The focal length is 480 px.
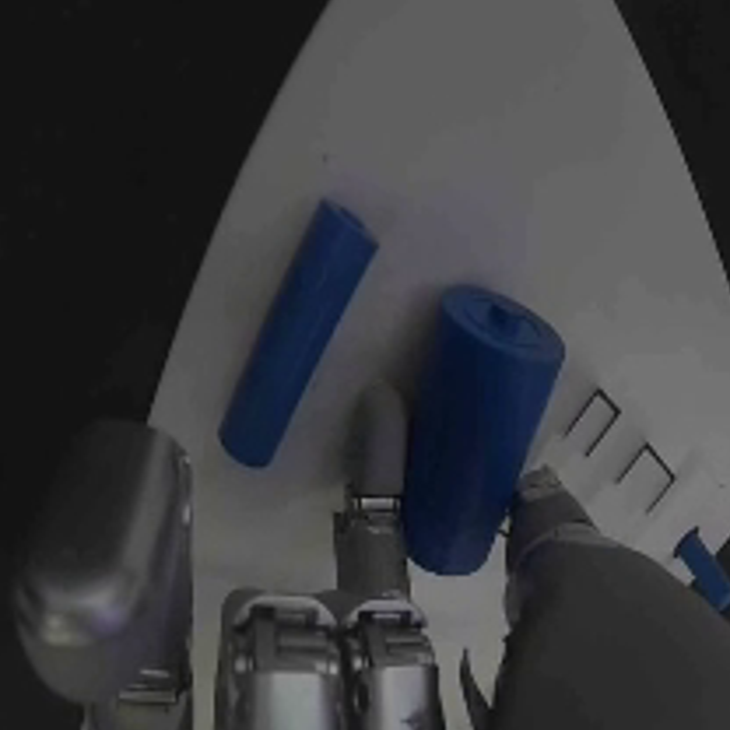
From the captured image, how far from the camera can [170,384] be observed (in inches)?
4.28

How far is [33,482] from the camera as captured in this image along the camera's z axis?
10.5 centimetres

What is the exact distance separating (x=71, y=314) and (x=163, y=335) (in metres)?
0.02

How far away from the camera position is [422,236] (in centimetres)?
11.7

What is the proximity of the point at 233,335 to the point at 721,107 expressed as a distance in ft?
0.53

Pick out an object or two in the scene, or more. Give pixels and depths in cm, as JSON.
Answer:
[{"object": "longer blue rod", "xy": [300, 335], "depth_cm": 10.0}, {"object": "short blue plastic cylinder", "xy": [472, 419], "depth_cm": 11.1}]

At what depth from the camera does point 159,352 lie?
0.349 feet

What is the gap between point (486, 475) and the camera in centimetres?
11.4

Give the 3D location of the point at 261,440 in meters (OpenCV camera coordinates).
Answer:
(-0.023, 0.013, 0.106)

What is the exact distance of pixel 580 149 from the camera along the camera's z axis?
0.12 metres

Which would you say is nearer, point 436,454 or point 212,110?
point 212,110

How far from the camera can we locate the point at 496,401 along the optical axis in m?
0.11

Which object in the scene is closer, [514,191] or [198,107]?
[198,107]

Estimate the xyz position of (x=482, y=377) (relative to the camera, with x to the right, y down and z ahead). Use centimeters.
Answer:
(2.7, 0.2, 10.8)

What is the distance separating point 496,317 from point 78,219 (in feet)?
0.31

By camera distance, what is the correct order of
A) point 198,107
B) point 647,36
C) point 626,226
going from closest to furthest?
point 198,107
point 647,36
point 626,226

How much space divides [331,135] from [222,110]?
0.88 inches

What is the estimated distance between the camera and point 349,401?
5.09 inches
